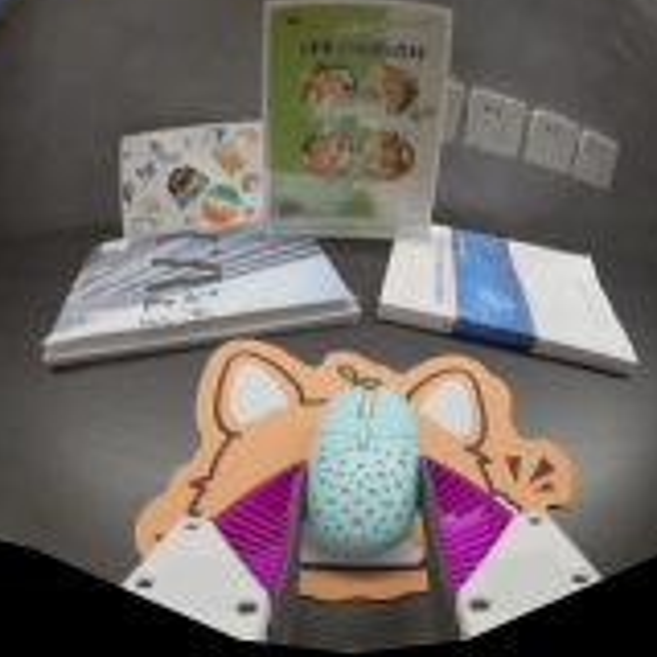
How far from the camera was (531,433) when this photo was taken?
236mm

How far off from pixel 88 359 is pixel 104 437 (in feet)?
0.29

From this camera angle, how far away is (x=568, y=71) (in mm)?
334

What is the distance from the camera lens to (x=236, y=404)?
0.24m

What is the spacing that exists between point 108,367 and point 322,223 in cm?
30.3

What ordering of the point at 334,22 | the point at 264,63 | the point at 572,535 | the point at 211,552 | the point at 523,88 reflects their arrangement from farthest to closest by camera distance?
the point at 523,88, the point at 264,63, the point at 334,22, the point at 572,535, the point at 211,552

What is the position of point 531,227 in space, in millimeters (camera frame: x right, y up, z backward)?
(330, 166, -505)

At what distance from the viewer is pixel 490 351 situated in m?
0.31

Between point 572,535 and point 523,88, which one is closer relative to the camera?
point 572,535

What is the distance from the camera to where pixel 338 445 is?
0.15 m

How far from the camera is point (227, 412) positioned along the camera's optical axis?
23.5 cm

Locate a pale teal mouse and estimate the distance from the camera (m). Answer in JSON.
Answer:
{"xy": [367, 478], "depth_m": 0.137}

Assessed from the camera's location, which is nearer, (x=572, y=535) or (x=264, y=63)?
(x=572, y=535)

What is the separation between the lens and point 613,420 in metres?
0.24

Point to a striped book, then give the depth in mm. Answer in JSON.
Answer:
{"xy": [203, 293], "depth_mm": 330}

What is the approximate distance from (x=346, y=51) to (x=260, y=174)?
0.668 ft

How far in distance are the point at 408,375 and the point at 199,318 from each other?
0.18 meters

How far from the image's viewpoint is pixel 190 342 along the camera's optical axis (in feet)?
0.95

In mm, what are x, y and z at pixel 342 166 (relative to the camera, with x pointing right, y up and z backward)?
(15, 192, -396)
